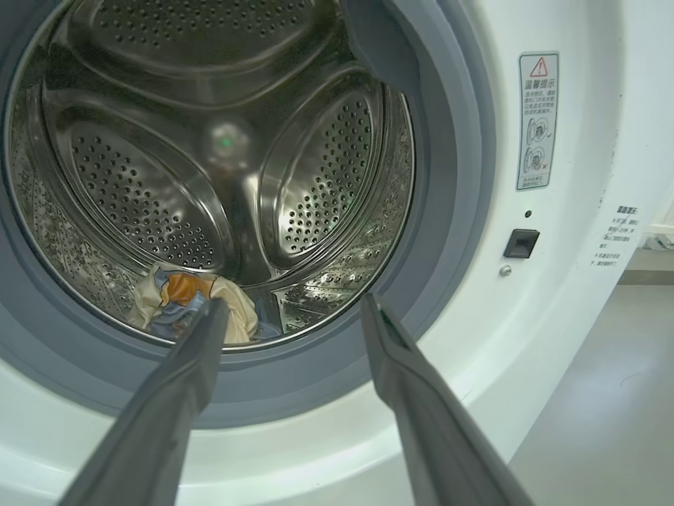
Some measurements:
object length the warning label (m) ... 0.074
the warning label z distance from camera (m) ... 0.188
